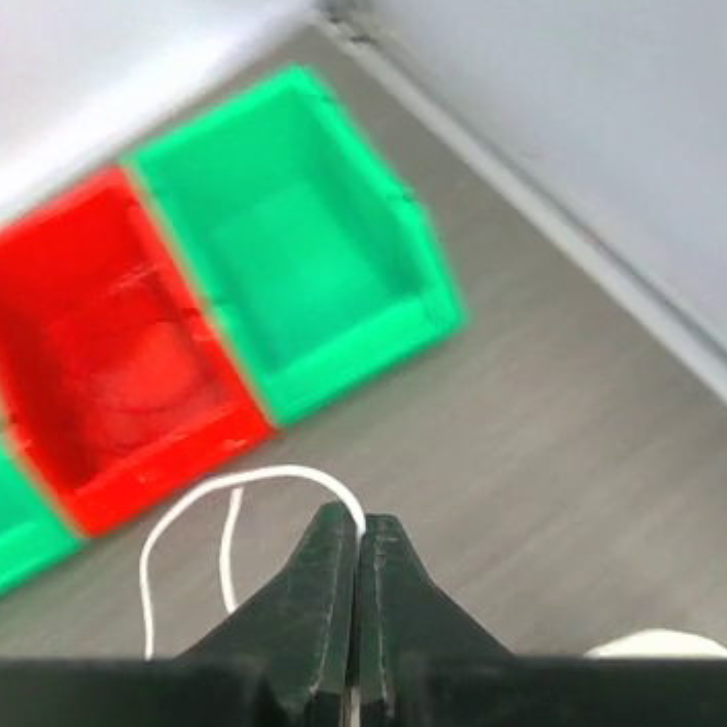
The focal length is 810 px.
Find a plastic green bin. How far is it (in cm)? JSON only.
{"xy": [313, 253], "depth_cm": 51.1}
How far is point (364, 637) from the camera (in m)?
0.09
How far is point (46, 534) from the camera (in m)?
0.42
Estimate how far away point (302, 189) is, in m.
0.53
